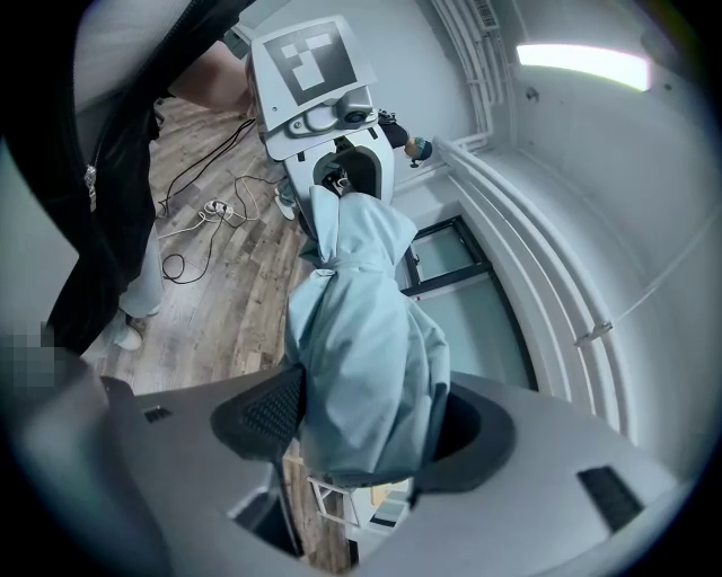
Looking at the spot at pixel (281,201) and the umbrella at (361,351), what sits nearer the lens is the umbrella at (361,351).
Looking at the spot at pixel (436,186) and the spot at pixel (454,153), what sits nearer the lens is the spot at pixel (454,153).
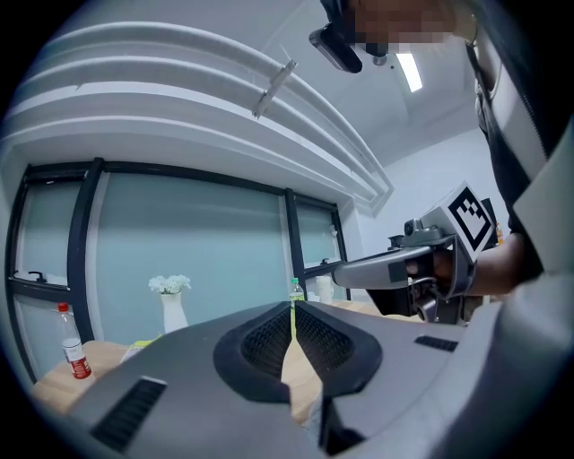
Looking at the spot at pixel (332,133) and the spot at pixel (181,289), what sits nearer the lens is the spot at pixel (181,289).
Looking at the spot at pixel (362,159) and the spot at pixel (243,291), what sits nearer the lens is the spot at pixel (243,291).
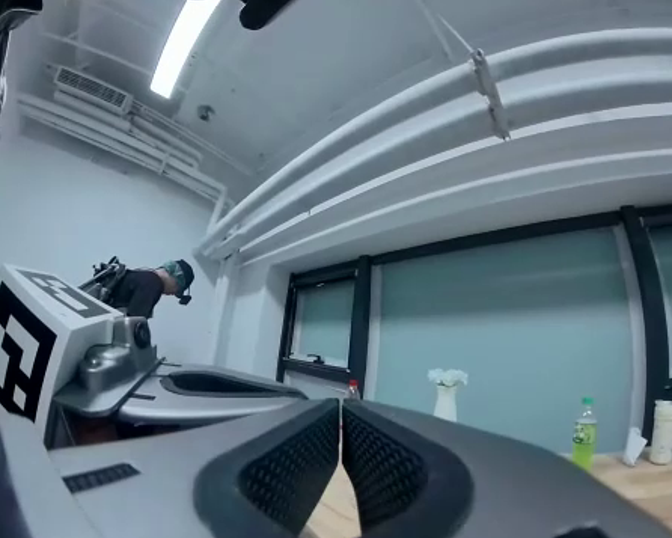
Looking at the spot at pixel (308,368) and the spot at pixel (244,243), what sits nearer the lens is the spot at pixel (308,368).
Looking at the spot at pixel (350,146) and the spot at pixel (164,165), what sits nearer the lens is the spot at pixel (350,146).
